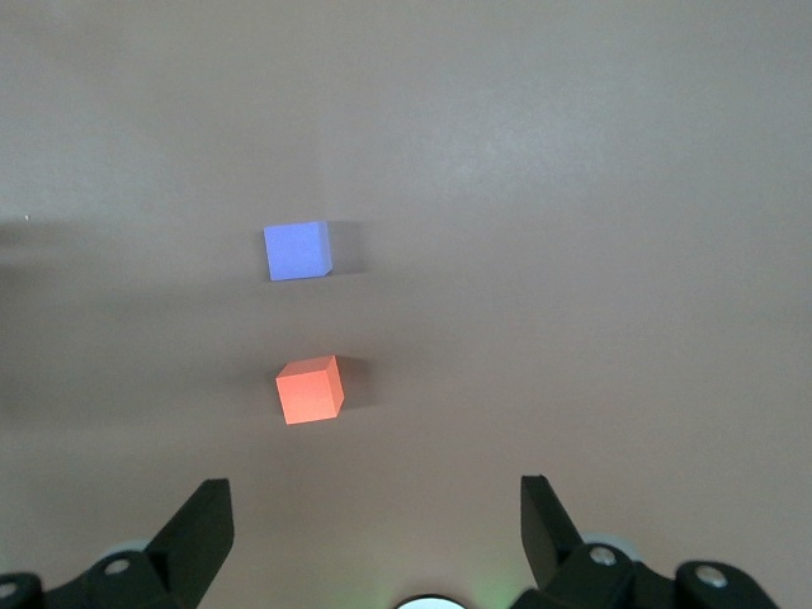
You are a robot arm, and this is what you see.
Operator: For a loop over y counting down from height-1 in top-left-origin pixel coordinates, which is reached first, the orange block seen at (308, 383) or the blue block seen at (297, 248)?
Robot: The orange block.
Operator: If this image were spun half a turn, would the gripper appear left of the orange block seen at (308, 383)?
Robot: Yes.
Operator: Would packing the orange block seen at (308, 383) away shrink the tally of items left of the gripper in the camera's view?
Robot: Yes.
